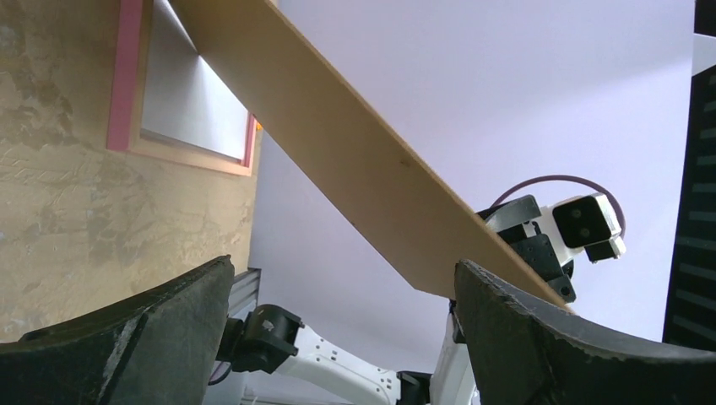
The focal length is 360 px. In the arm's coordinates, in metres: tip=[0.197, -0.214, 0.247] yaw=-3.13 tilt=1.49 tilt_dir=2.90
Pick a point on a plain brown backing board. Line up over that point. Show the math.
Plain brown backing board: pixel (421, 227)
Where the gripper would land: left of the picture
Error right in the picture ≈ 0.080 m
Error up in the picture ≈ -0.129 m
Picture right, in the arm's axes = (cos(yaw), sin(yaw)) = (cos(-3.13), sin(-3.13)) = (-1.000, -0.012)
Picture up, in the arm's axes = (-sin(yaw), cos(yaw)) = (0.012, -1.000)
Move = error right × picture right + error up × picture up = 0.080 × (-1.000, -0.012) + (-0.129) × (0.012, -1.000) = (-0.082, 0.128) m
Target = tip + move = (0.197, -0.214) + (-0.082, 0.128) = (0.115, -0.086) m
Distance to move = √((-0.082)² + 0.128²) = 0.152 m
Lined up before moving (within 0.02 m)? 0.152 ≥ 0.02, so no
